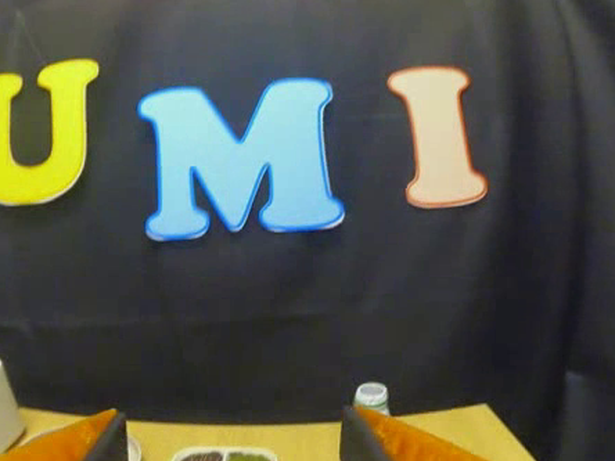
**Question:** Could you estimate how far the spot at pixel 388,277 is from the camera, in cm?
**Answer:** approx. 82.9 centimeters

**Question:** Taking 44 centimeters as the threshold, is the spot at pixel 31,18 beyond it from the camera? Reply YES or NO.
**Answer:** YES

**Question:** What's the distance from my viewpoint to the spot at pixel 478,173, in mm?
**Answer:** approx. 833 millimeters

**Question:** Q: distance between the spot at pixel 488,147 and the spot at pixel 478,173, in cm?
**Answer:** approx. 6.5 centimeters

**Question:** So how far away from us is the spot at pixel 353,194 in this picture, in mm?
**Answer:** approx. 810 millimeters

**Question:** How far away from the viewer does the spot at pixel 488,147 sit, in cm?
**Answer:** approx. 83.1 centimeters

